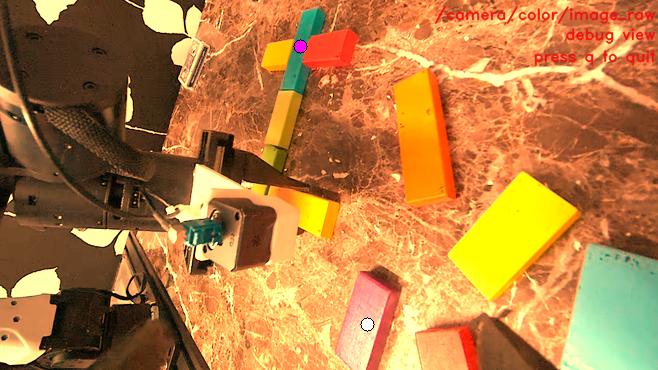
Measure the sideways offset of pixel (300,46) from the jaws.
left: 1.9 cm
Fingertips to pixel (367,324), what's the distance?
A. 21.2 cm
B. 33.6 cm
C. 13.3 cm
C. 13.3 cm
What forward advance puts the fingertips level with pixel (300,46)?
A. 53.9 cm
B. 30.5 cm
B. 30.5 cm
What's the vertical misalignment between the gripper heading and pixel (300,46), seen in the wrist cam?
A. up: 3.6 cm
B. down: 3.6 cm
A. up: 3.6 cm
